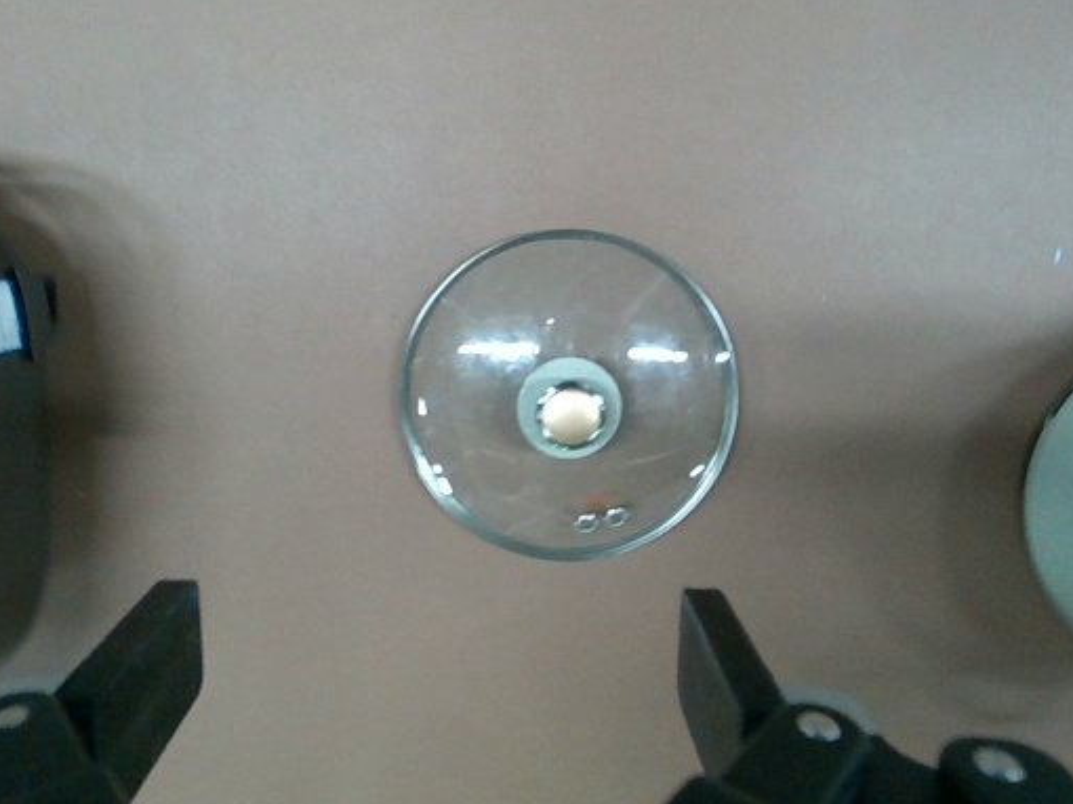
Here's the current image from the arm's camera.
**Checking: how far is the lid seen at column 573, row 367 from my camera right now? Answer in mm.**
I'd estimate 551mm.

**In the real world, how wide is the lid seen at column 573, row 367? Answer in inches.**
About 9.5in across.

